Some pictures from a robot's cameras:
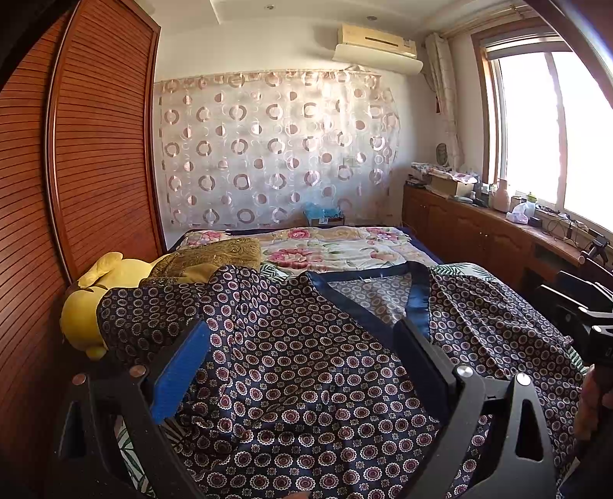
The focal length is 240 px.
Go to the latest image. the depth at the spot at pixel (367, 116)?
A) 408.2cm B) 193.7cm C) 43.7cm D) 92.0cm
B
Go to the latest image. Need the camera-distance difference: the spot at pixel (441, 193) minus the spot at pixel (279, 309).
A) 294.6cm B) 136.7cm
B
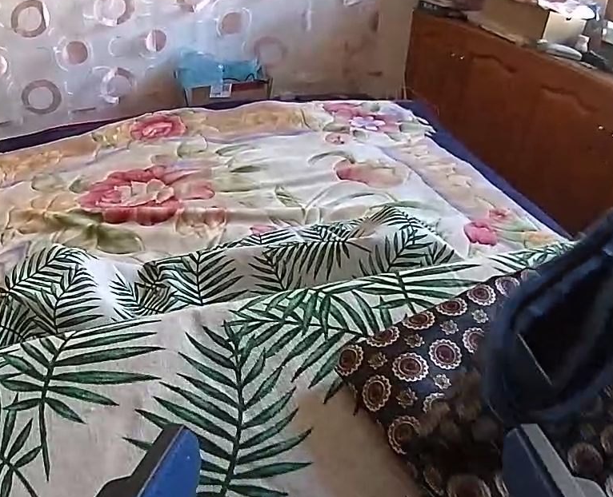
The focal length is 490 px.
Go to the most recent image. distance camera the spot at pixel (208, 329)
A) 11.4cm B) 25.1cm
B
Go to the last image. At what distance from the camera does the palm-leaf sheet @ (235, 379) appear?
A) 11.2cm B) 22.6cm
B
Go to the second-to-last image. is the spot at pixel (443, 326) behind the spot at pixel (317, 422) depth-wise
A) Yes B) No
A
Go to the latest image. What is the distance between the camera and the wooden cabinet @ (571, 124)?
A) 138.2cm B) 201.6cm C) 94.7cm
A
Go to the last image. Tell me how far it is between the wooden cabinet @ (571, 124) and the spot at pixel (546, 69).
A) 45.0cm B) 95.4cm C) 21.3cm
C
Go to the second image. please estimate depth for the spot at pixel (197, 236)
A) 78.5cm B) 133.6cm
A
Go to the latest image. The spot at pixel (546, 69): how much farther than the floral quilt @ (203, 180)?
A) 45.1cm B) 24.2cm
A
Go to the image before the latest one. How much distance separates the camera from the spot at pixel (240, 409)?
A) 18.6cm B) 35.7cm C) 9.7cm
A
